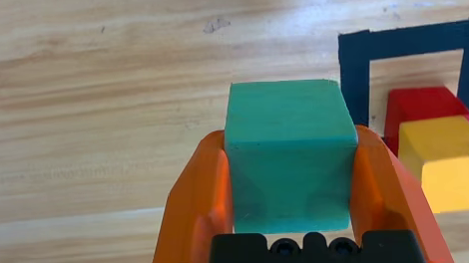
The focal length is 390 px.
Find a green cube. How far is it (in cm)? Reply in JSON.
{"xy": [288, 153], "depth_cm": 12.2}
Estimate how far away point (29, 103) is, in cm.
27.2
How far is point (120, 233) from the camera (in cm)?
33.8
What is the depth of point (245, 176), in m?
0.126
